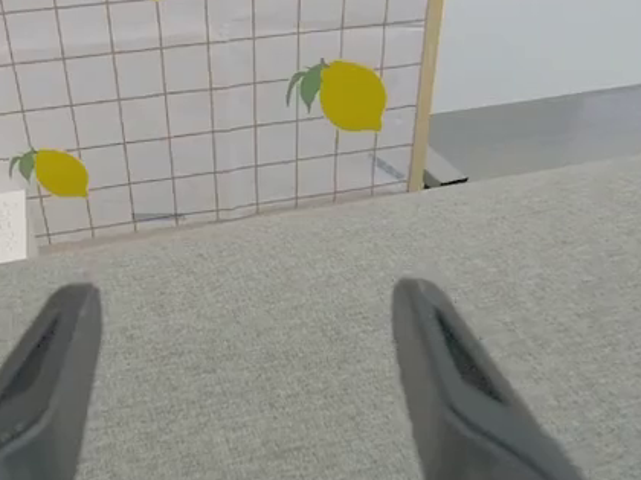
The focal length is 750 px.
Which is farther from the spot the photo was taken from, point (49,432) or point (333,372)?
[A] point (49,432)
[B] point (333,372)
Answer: B
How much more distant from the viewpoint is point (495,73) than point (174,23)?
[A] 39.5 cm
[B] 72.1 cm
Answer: A
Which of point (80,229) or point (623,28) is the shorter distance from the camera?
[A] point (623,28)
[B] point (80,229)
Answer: B
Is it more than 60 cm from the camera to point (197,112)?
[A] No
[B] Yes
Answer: B
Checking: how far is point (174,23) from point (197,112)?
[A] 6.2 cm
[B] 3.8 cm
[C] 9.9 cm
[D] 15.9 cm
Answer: C
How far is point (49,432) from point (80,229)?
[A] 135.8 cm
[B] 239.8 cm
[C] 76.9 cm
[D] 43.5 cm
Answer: C
